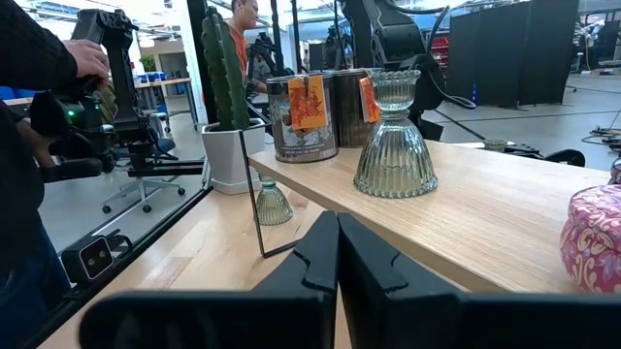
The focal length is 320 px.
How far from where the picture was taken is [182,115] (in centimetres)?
485.7

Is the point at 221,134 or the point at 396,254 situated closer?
the point at 396,254

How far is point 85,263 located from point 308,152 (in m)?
0.318

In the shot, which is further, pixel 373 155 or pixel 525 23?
pixel 525 23

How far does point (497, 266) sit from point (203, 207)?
0.560 meters

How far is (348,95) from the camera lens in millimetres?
367

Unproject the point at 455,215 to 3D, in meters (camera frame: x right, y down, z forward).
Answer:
(0.097, 0.028, 0.210)

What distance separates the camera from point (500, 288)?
0.144 m

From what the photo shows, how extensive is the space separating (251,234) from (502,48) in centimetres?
520.9

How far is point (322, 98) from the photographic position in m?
0.316

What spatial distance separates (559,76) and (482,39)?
116.8cm

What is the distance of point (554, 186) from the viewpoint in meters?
0.238

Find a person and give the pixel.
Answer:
(24, 127)

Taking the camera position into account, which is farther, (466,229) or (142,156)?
(142,156)

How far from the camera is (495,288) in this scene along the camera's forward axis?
14.6 centimetres

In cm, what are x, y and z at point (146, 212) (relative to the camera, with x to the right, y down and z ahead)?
(-128.4, 30.0, 245.6)

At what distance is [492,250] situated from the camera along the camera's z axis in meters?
0.169

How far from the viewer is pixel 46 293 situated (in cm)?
38.6
